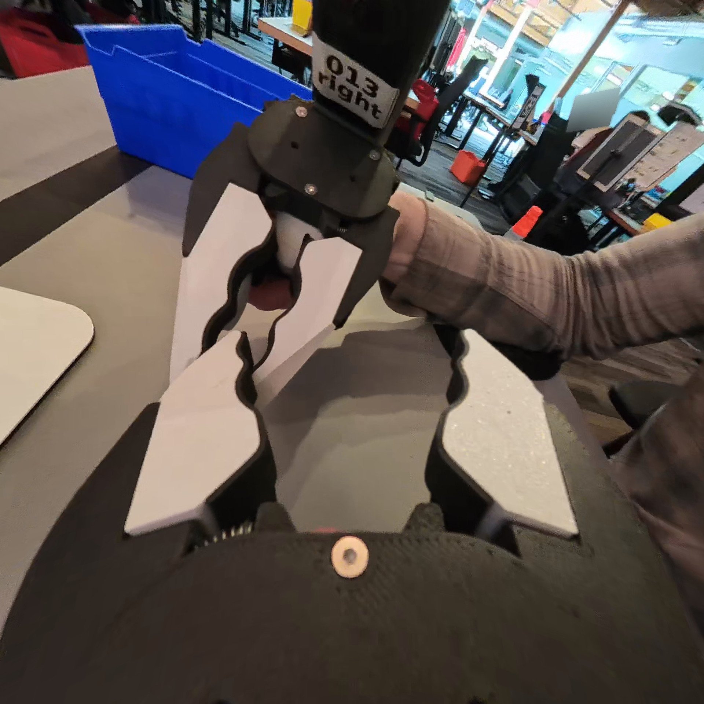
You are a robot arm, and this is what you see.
Query: camera to the spot at pixel (528, 333) distance pls
Answer in inches. Digits only.
Result: 12.9
Query: How much more distant than the blue bin near (171, 103) is the spot at pixel (58, 77) in inches? Digits only.
Result: 4.0
Query: Which of the spot at pixel (427, 173) and the spot at pixel (55, 250) is at the greater distance from the camera?
Result: spot at pixel (427, 173)
Query: Which one is closer to the lens, the spot at pixel (426, 406) or the spot at pixel (599, 311), in this image?
Result: spot at pixel (426, 406)
Query: What is the true 3D distance from the spot at pixel (58, 77) to the blue bin near (171, 103) in inches? Digits only.
Result: 10.6
